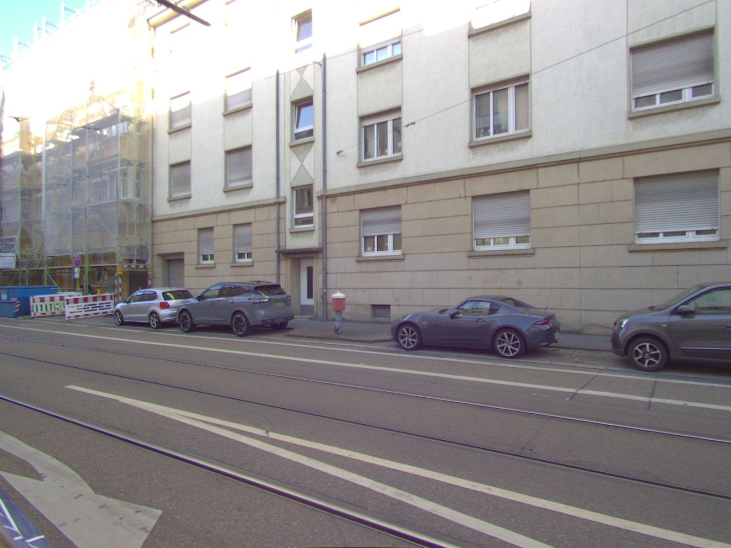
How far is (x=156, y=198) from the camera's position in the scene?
75.2ft

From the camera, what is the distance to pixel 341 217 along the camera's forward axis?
16388mm

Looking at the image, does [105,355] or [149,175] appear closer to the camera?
[105,355]

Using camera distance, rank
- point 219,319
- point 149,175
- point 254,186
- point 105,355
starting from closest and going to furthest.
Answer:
1. point 105,355
2. point 219,319
3. point 254,186
4. point 149,175

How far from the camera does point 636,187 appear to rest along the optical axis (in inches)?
453

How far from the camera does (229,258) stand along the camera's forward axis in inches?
777

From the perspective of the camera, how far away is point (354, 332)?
1357 centimetres

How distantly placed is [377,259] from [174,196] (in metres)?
12.4

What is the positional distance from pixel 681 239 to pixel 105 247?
75.7ft

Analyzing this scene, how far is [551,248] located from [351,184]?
7.10 meters

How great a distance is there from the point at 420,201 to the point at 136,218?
15361mm

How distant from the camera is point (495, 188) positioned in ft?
43.7

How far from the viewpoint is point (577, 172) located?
12119mm

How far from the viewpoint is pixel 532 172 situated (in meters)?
12.8

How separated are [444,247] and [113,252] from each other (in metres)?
19.8

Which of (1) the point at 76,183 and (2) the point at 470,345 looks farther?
(1) the point at 76,183

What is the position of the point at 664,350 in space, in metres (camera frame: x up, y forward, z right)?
(-1.28, 7.96, 5.16)

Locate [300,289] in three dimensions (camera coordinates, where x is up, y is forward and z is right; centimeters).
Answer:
(-61, 1807, -259)

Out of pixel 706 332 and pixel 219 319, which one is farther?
pixel 219 319

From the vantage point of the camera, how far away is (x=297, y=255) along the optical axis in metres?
17.6

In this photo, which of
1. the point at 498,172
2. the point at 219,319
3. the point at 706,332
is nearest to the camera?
the point at 706,332

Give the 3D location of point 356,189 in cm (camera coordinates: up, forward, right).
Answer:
(286, 1590, -31)

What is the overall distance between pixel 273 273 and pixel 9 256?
2109 centimetres
